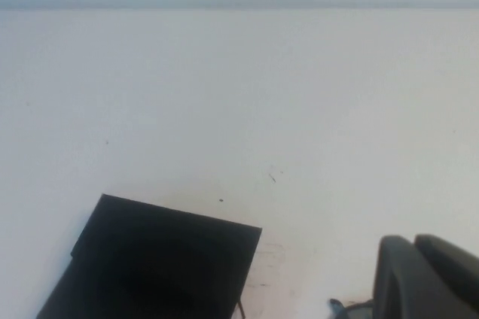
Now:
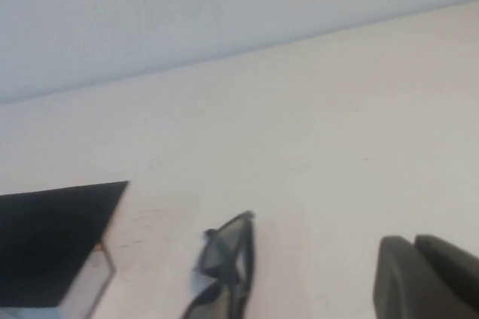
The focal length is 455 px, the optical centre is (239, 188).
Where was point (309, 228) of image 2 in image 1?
out of view
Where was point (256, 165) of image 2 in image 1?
[388, 212]
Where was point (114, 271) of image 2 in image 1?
out of view
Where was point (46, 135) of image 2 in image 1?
[162, 88]
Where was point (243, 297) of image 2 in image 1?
out of view
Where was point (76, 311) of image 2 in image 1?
out of view
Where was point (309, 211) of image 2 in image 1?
hidden
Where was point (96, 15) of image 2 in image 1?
out of view
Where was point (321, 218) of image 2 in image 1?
out of view
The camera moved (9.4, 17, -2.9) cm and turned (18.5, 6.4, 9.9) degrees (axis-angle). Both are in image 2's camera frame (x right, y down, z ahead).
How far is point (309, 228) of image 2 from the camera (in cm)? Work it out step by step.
Same point in image 1: out of view, so can't triangulate
Estimated depth: about 36.6 cm
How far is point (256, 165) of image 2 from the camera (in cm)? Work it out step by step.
Same point in image 1: (388, 212)
Lens distortion: small
With the camera's turn undone = (388, 212) rotated by (-18.5, -6.4, -9.9) degrees = (356, 340)
Disparity in y = 340 - 165 = 175 px
Pixels from centre = 340 - 188 = 152 px
Depth = (focal length * move down - pixels from centre * move ahead) / disparity = (455 * 17 - 152 * (-2.9)) / 175 = (7735 - (-440.8)) / 175 = 8175.8 / 175 = 46.7 cm
